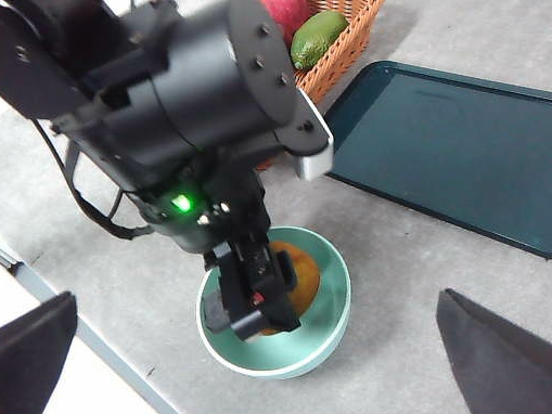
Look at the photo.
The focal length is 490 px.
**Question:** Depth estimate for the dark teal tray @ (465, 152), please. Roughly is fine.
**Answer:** Roughly 45 cm from the viewpoint.

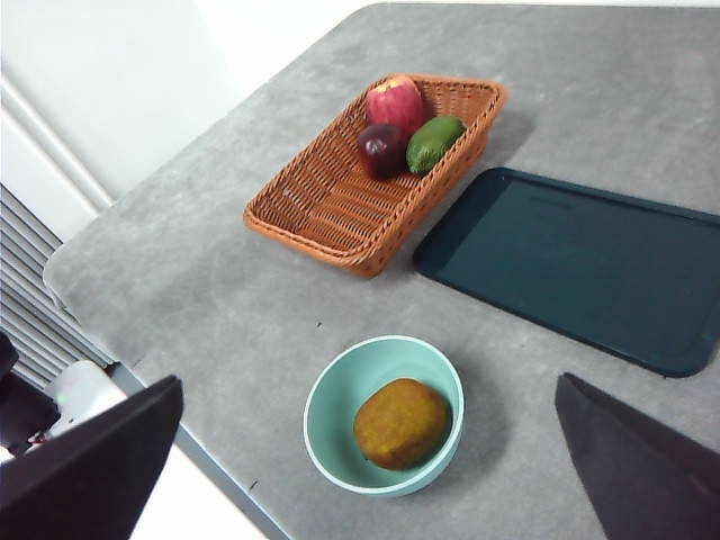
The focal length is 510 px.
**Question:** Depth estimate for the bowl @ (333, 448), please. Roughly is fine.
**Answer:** Roughly 38 cm from the viewpoint.

